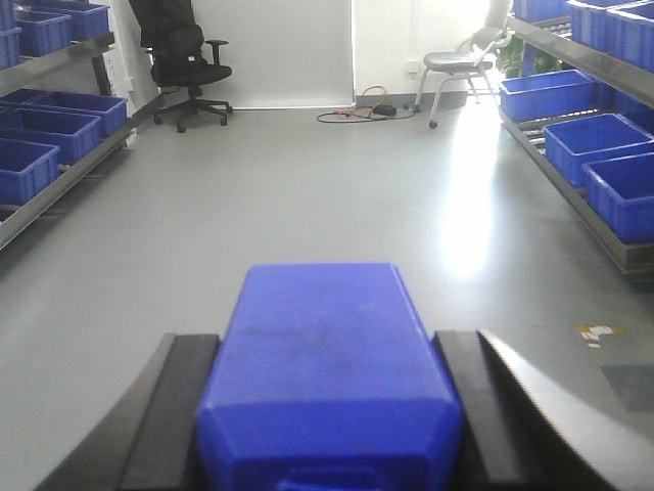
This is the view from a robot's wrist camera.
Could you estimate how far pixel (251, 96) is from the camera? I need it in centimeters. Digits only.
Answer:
419.2
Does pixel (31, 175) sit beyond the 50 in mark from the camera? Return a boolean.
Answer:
true
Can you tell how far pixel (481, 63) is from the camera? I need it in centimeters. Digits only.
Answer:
342.9
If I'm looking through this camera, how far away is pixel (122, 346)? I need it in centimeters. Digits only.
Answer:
166.4
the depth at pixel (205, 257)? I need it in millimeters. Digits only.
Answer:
2136
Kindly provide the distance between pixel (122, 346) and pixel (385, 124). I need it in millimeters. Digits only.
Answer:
2544
